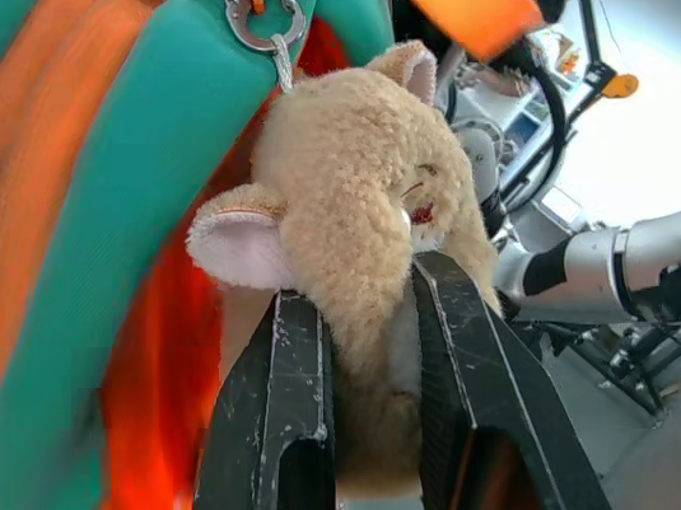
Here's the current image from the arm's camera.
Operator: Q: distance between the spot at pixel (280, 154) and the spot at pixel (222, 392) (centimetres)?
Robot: 4.0cm
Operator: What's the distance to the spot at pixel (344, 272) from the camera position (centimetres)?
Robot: 7.6cm
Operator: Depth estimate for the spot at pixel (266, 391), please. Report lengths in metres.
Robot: 0.065m
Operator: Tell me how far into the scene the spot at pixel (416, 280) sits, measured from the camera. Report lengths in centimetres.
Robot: 8.2cm
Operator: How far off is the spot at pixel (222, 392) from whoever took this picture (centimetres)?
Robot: 6.5cm
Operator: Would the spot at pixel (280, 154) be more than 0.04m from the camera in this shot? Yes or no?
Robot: Yes
